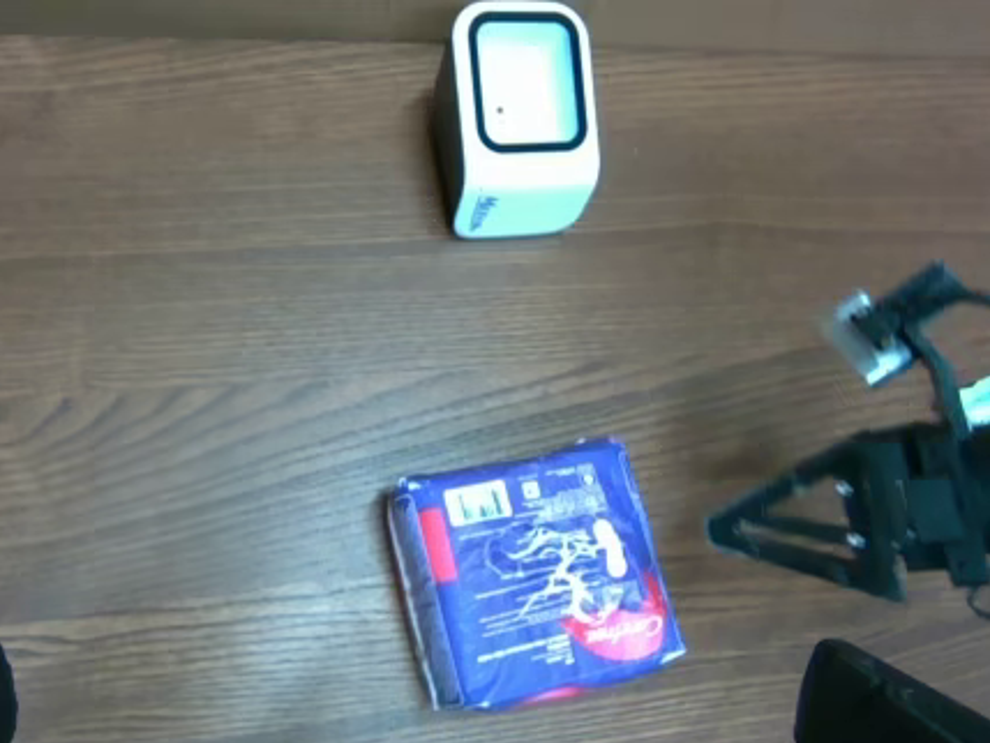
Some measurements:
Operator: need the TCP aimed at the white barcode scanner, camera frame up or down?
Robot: up
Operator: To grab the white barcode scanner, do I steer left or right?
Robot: right
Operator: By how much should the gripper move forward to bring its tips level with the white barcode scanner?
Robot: 41.0 cm
